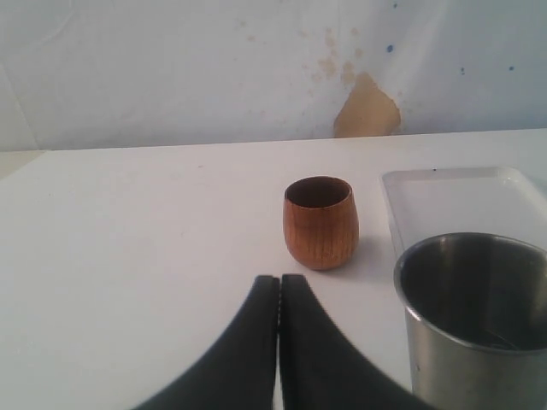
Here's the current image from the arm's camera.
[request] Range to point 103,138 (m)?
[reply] 0.836 metres
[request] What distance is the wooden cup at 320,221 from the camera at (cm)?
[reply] 38.2 centimetres
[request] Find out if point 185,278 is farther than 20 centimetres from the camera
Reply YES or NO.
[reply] YES
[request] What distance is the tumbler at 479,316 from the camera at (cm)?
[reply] 28.1 centimetres
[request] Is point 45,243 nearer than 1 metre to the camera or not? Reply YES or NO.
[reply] YES
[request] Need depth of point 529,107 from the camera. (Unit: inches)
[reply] 26.9 inches
